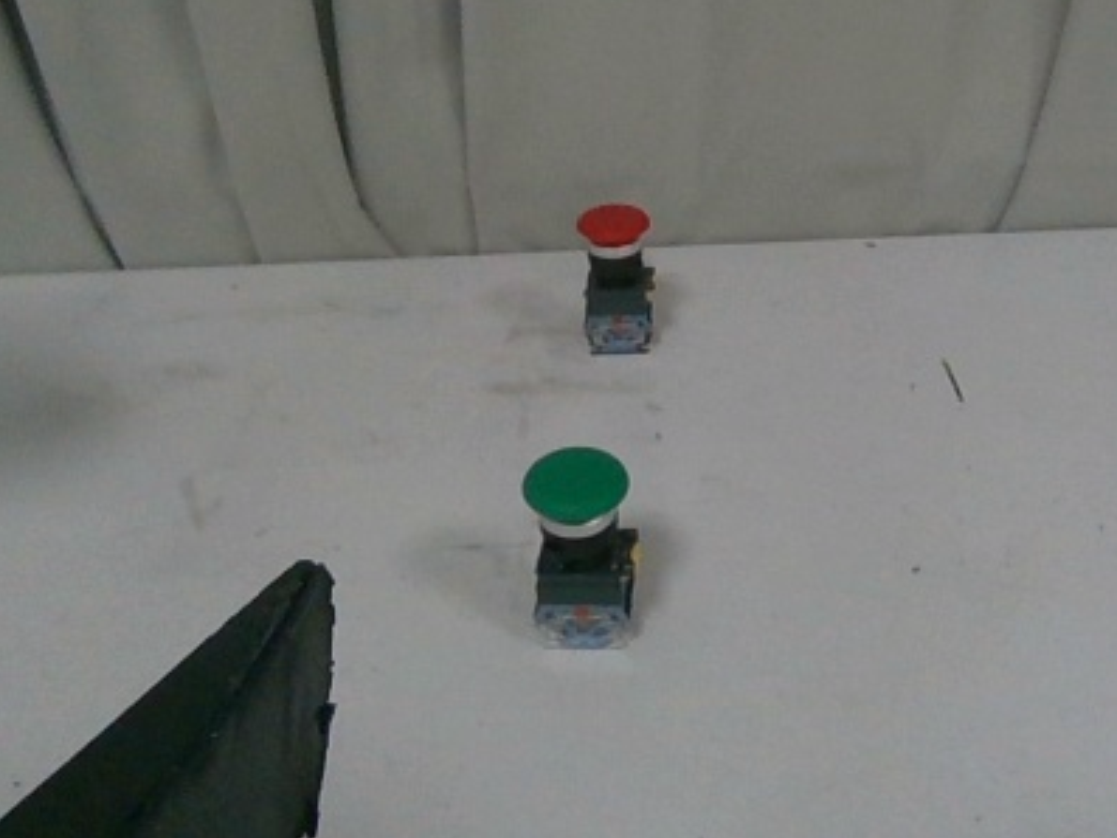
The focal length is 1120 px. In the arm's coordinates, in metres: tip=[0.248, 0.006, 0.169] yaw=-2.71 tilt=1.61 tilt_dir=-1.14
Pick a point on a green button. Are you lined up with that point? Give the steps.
Green button: at (575, 538)
Spot straight below the gripper: below the image
Gap right in the image ≈ -0.043 m
Gap up in the image ≈ 0.234 m
Image right, in the arm's axes = (cos(yaw), sin(yaw)) = (cos(-2.71), sin(-2.71)) = (-0.908, -0.418)
Image up, in the arm's axes = (-sin(yaw), cos(yaw)) = (0.418, -0.908)
Move = gap right · image right + gap up · image up = -0.043 · (-0.908, -0.418) + 0.234 · (0.418, -0.908) = (0.137, -0.194) m
Target = tip + move = (0.248, 0.006) + (0.137, -0.194) = (0.385, -0.188) m
Length of the move = √(0.137² + (-0.194)²) = 0.237 m
Lined up (within 0.02 m)? 0.237 ≥ 0.02, so no
